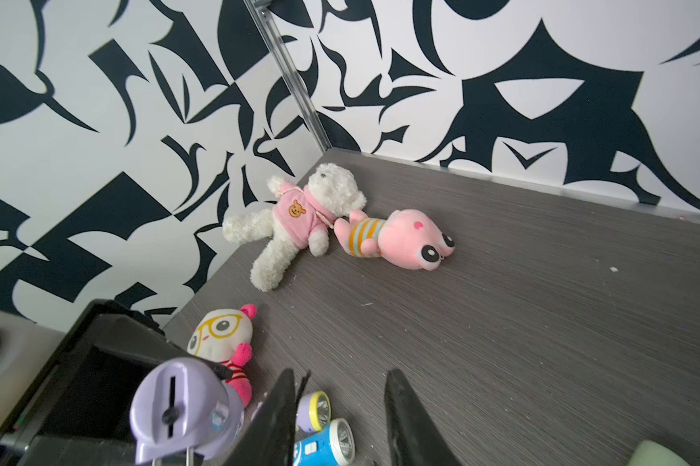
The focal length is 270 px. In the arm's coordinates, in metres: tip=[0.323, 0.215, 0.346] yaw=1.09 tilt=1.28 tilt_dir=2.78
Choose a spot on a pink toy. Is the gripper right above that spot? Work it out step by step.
Pink toy: pixel (400, 237)
Spot straight below the gripper: below the image
Error right in the image ≈ -0.006 m
Error up in the image ≈ 0.270 m
Image right, in the arm's axes = (cos(yaw), sin(yaw)) = (cos(1.09), sin(1.09)) = (0.462, 0.887)
Image up, in the arm's axes = (-sin(yaw), cos(yaw)) = (-0.887, 0.462)
Move = error right * image right + error up * image up = -0.006 * (0.462, 0.887) + 0.270 * (-0.887, 0.462) = (-0.242, 0.119) m
New position = tip + move = (0.323, 0.215) + (-0.242, 0.119) = (0.081, 0.334) m
Length of the move = sqrt((-0.242)^2 + 0.119^2) = 0.270 m
Lined up (within 0.02 m)? 0.270 >= 0.02, so no
